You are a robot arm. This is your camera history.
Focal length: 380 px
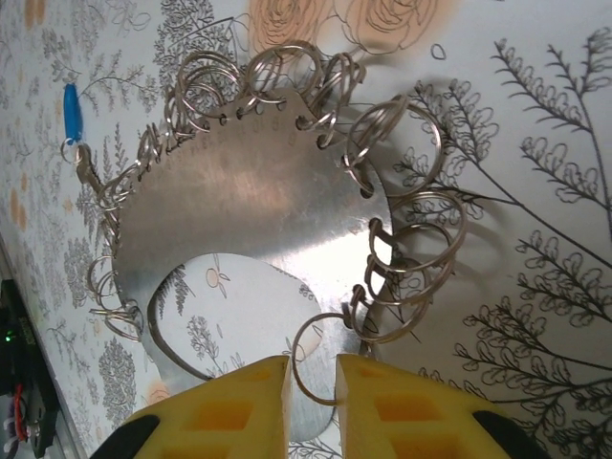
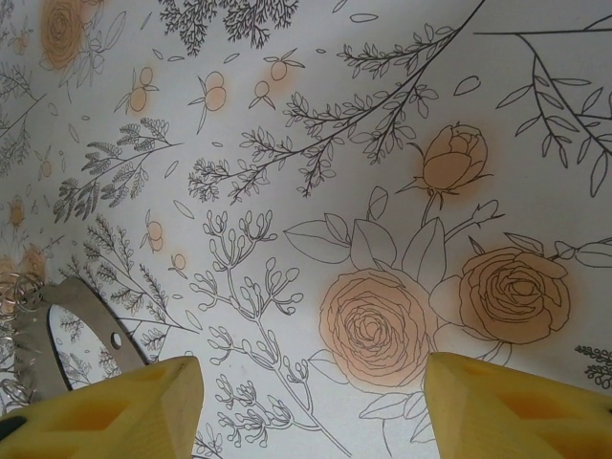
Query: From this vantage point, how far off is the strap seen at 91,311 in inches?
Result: 7.8
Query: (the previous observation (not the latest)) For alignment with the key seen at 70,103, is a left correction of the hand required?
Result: yes
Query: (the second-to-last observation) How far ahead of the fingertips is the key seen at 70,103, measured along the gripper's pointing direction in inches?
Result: 8.1
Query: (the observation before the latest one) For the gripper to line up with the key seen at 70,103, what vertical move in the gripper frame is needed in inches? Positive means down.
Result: -1.6
